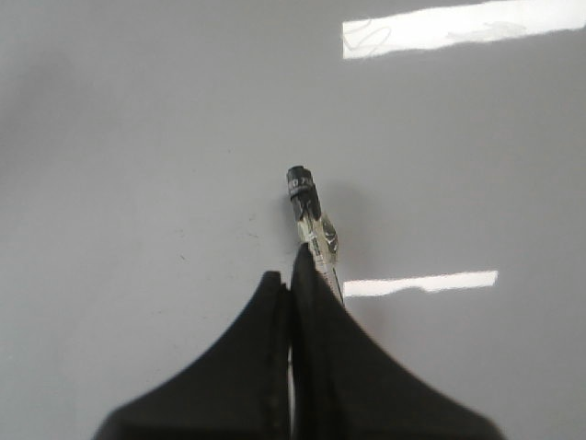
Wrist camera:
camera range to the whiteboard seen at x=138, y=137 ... 14.9 in
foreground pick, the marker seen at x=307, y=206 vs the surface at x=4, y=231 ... the marker seen at x=307, y=206
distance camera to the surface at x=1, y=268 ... 14.1 in
